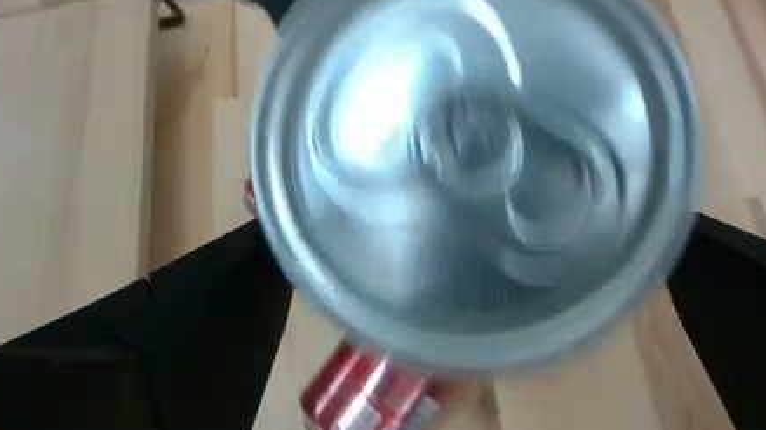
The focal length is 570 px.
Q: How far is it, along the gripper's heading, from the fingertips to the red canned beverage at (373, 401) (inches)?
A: About 4.7 in.
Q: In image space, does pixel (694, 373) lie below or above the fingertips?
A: Below.
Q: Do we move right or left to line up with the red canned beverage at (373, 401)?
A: Left.
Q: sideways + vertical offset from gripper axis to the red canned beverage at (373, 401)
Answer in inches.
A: Left 1.4 in / down 6.4 in.
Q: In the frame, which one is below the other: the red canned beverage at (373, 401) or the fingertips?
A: The red canned beverage at (373, 401).
